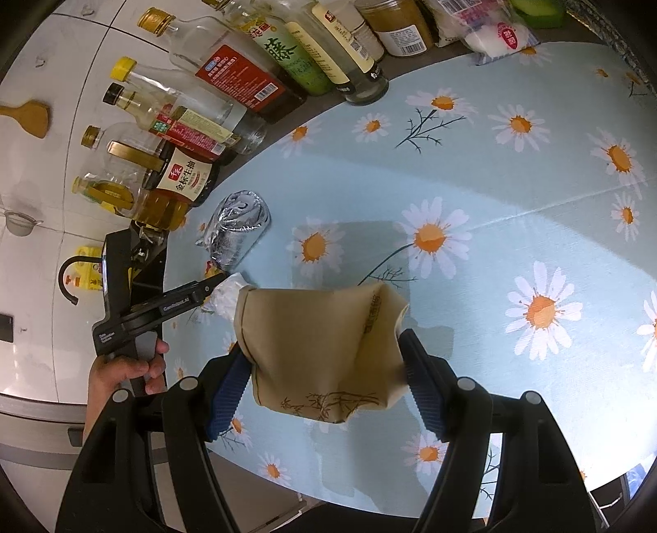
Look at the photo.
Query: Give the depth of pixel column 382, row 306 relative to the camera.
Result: Looks like 105mm.
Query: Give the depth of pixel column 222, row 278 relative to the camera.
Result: Looks like 284mm.
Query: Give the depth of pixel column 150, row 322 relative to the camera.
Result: Looks like 187mm.
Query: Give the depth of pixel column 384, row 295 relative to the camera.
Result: Looks like 108mm.
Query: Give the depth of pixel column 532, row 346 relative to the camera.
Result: Looks like 118mm.
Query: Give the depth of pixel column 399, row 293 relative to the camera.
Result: Looks like 181mm.
